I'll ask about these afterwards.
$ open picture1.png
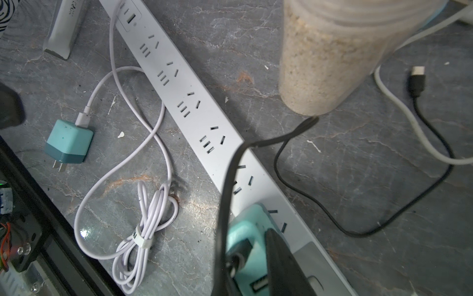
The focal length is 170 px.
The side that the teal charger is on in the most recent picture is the left.
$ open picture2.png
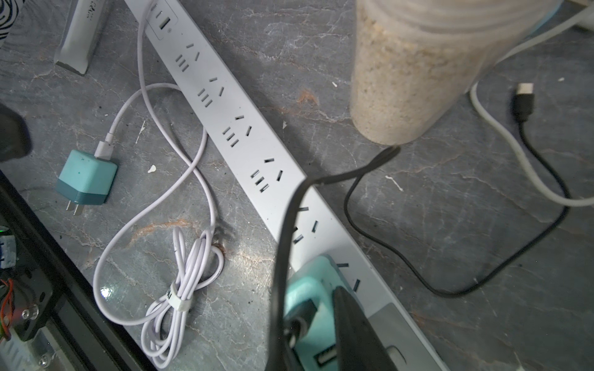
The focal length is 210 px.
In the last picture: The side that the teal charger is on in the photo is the left.
